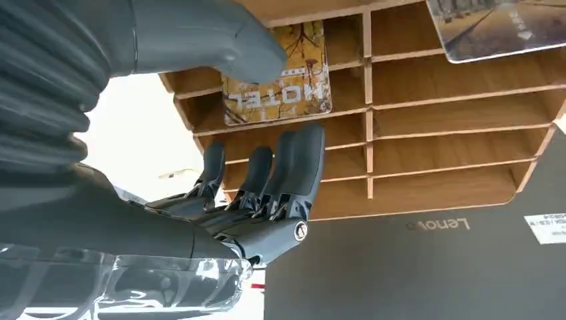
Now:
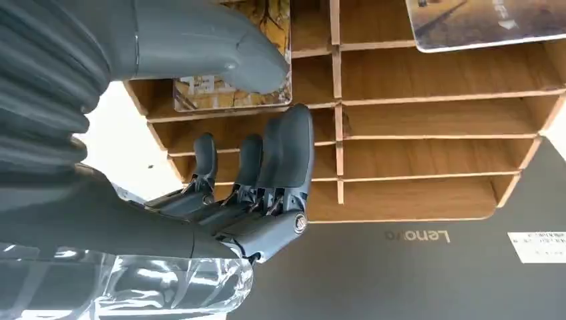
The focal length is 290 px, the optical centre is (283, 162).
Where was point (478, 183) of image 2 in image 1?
[497, 171]
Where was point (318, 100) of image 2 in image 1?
[352, 107]
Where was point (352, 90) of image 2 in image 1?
[382, 96]
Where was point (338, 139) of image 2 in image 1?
[368, 139]
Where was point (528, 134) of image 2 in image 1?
[543, 124]
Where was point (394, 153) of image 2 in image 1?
[419, 148]
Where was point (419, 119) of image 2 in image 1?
[441, 117]
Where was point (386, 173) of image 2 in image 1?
[413, 167]
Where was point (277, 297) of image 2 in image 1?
[311, 291]
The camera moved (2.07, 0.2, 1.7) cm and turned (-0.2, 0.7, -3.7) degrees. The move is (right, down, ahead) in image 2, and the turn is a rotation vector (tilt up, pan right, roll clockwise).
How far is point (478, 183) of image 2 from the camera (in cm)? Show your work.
In image 1: (497, 171)
Lens distortion: small
Without the rotation = (497, 171) rotated by (0.2, -0.7, 3.7) degrees = (491, 183)
Disparity in x = 491 - 478 = 13 px
Pixels from centre = 491 - 283 = 208 px
Depth = (focal length * move right - pixels from centre * move ahead) / disparity = (290 * 2.07 - 208 * 1.7) / 13 = (600.3 - 353.6) / 13 = 246.7 / 13 = 19.0 cm
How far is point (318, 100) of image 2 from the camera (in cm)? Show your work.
In image 1: (352, 107)
Lens distortion: small
Without the rotation = (352, 107) rotated by (0.2, -0.7, 3.7) degrees = (352, 111)
Disparity in x = 352 - 318 = 34 px
Pixels from centre = 352 - 283 = 69 px
Depth = (focal length * move right - pixels from centre * move ahead) / disparity = (290 * 2.07 - 69 * 1.7) / 34 = (600.3 - 117.3) / 34 = 483 / 34 = 14.2 cm
